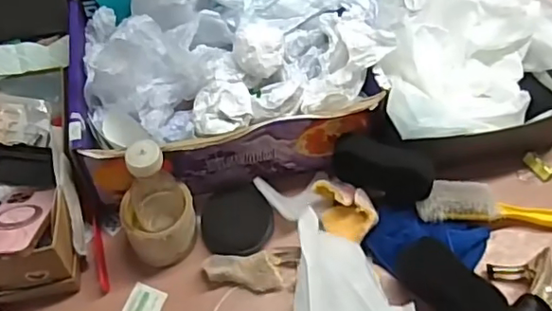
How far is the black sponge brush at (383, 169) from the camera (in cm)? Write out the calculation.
Opposite edges: (333, 153), (432, 186)
Actual size across the view: about 13.6 cm
Apparent size = sqrt((432 - 333)^2 + (186 - 153)^2) = 104 px
Focal length: about 560 px
Distance = focal length * actual size / apparent size = 560 * 13.6 / 104 = 73.2 cm
